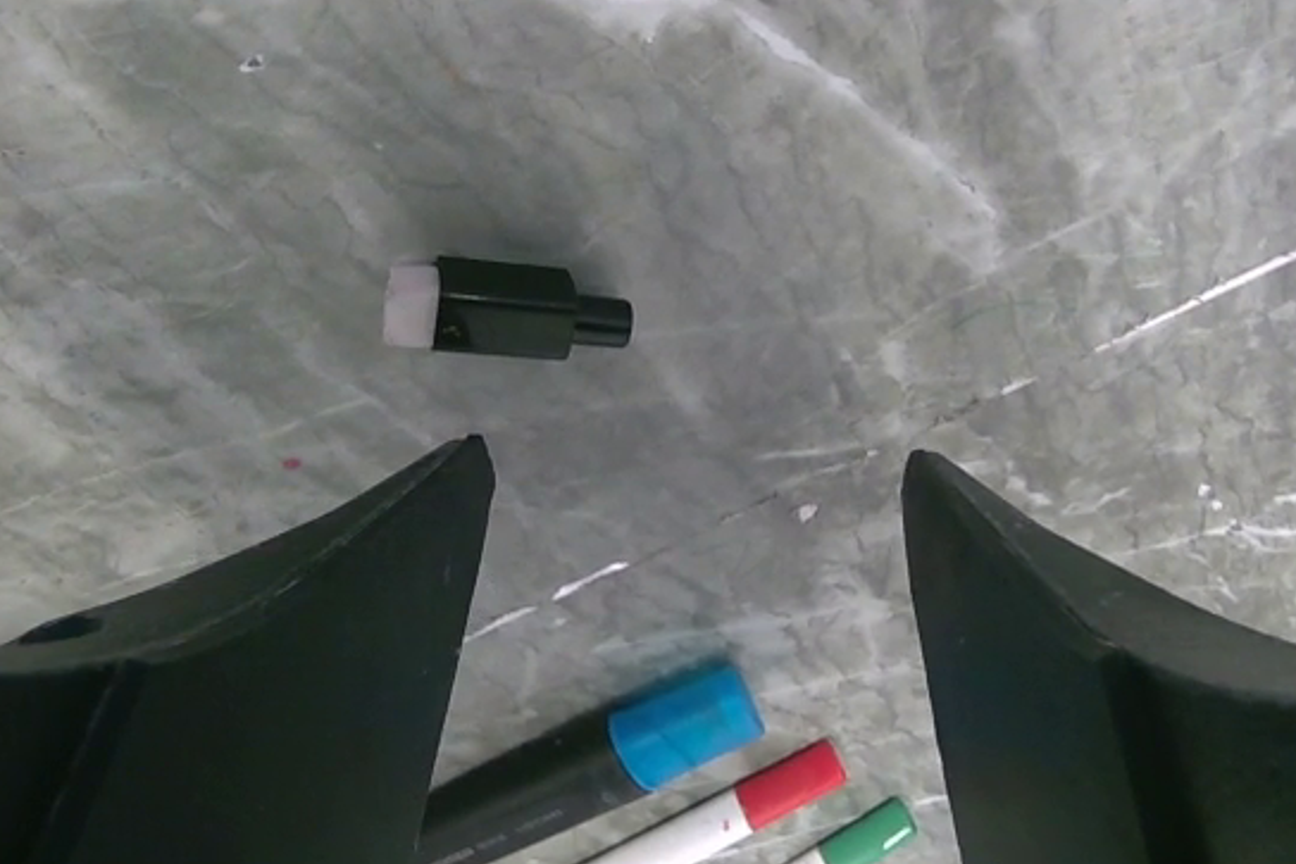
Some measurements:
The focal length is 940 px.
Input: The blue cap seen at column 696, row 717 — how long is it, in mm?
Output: 34
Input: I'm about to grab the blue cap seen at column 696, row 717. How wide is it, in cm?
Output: 2.1
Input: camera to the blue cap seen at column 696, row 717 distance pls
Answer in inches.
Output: 8.8
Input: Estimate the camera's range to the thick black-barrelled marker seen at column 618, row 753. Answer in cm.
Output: 22.1
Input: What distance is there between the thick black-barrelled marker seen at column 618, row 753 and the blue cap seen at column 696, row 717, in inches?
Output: 0.8
